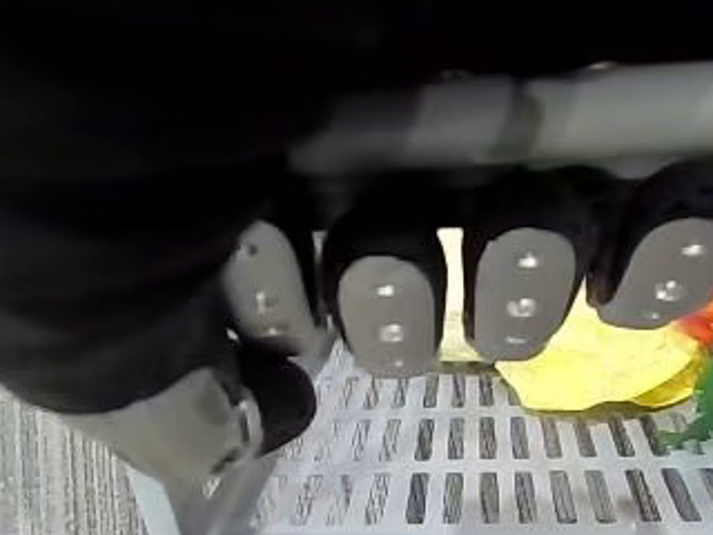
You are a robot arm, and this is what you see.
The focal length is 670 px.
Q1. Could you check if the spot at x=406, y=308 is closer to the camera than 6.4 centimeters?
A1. Nope.

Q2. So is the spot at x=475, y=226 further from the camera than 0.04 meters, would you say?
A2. Yep.

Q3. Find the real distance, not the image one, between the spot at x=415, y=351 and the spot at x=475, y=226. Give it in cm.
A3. approx 2.2 centimeters

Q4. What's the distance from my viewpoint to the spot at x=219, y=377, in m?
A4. Around 0.089 meters.

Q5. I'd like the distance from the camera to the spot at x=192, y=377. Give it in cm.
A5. Roughly 8.4 centimeters from the viewpoint.

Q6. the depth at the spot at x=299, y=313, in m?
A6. Looks like 0.093 meters.

